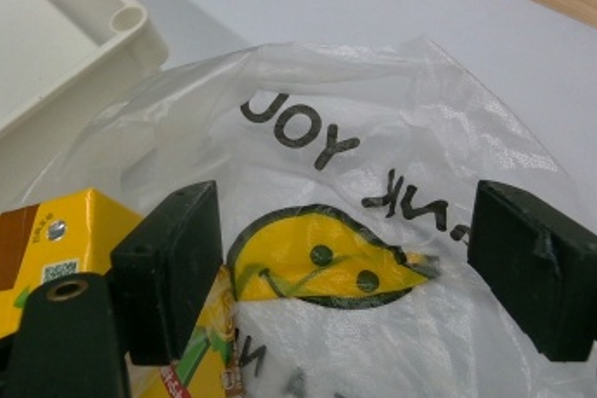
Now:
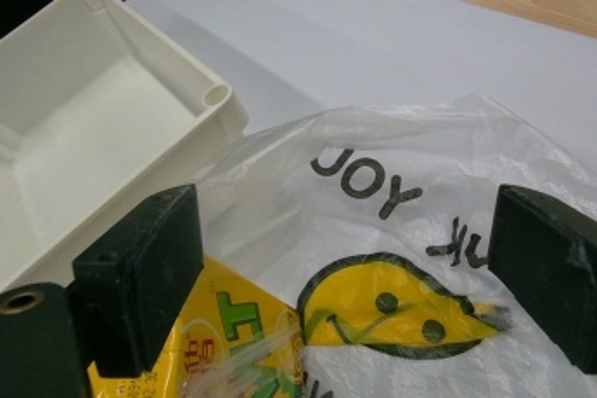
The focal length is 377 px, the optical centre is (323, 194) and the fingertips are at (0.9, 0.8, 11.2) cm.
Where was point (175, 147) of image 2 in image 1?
[76, 77]
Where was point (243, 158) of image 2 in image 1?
[163, 94]
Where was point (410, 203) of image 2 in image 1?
[347, 153]
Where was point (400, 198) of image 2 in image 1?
[337, 148]
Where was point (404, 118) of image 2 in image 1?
[346, 60]
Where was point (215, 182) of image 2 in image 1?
[130, 121]
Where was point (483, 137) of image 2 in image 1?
[426, 85]
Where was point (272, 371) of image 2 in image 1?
[202, 330]
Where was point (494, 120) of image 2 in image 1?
[438, 67]
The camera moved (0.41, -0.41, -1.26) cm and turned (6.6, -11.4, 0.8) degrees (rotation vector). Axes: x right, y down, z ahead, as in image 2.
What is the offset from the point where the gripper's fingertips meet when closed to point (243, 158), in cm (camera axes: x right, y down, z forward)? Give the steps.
Match in image 1: (163, 94)
Lens distortion: small
With the camera's turn undone = (163, 94) rotated by (-6.6, 11.4, -0.8) degrees = (247, 145)
Shift in y = 145 - 158 = -13 px
Pixels from centre = 145 - 194 = -49 px
Depth = (focal length × move down - pixels from centre × move ahead) / shift = (377 × (-0.41) - (-49) × (-1.26)) / (-13) = (-154.57 - 61.74) / (-13) = -216.31 / (-13) = 16.6 cm
Right of the camera = (x - centre x) × depth / focal length = (243 - 323) × 16.6 / 377 = -3.5 cm
Down from the camera = (y - centre y) × depth / focal length = (158 - 194) × 16.6 / 377 = -1.6 cm
Offset = (right, down, depth) - fingertips = (-3.5, -1.6, 16.6) - (0.9, 0.8, 11.2) = (-4.4, -2.4, 5.4) cm
Between the fingers? no
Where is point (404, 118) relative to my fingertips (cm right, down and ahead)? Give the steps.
Match in image 1: (346, 60)
Lens distortion: small
With the camera's turn undone = (346, 60) rotated by (-6.6, 11.4, -0.8) degrees = (420, 103)
Shift in x = 420 - 404 = 16 px
Pixels from centre = 420 - 323 = 97 px
Depth = (focal length × move right - pixels from centre × move ahead) / shift = (377 × 0.41 - 97 × (-1.26)) / 16 = (154.57 - (-122.22)) / 16 = 276.79 / 16 = 17.3 cm
Right of the camera = (x - centre x) × depth / focal length = (404 - 323) × 17.3 / 377 = 3.7 cm
Down from the camera = (y - centre y) × depth / focal length = (118 - 194) × 17.3 / 377 = -3.5 cm
Offset = (right, down, depth) - fingertips = (3.7, -3.5, 17.3) - (0.9, 0.8, 11.2) = (2.8, -4.3, 6.1) cm
Between the fingers? no
